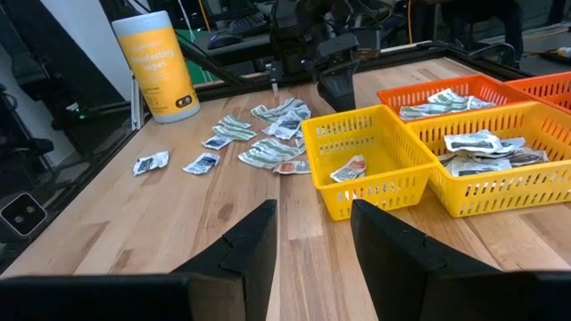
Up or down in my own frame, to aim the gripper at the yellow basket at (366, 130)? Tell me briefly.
You'd move down.
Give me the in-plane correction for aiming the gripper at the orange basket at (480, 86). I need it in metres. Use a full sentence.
For the TCP to aim directly at the orange basket at (480, 86), the required in-plane correction is 0.256 m to the right and 0.014 m up.
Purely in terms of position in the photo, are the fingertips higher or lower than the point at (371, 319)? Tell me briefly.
The fingertips are higher in the photo.
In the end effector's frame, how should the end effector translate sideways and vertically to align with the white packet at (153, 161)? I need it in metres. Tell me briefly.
Go 0.237 m to the left and 0.112 m down.
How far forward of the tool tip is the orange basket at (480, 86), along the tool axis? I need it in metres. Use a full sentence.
Only counting the approach direction, the orange basket at (480, 86) is forward of the fingertip plane by 0.323 m.
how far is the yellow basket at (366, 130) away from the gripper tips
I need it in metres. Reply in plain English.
Distance from the fingertips to the yellow basket at (366, 130): 0.299 m.
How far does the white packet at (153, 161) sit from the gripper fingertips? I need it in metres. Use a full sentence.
The white packet at (153, 161) is located 0.438 m from the end effector's fingertips.
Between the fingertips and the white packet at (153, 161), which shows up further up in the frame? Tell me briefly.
In the frame, the white packet at (153, 161) appears further up.
